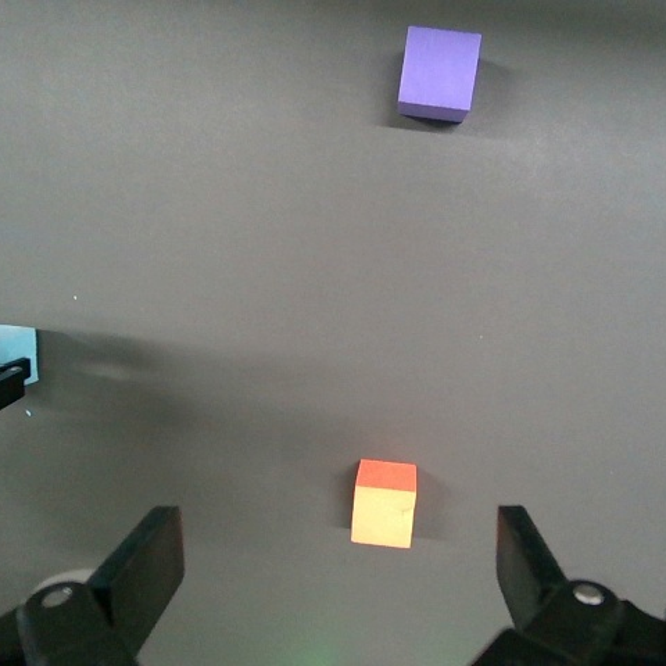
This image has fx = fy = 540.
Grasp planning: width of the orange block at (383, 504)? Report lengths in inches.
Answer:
2.4 inches.
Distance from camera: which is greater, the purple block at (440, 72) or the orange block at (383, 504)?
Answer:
The orange block.
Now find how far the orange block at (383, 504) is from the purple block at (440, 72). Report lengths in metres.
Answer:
0.397 metres.
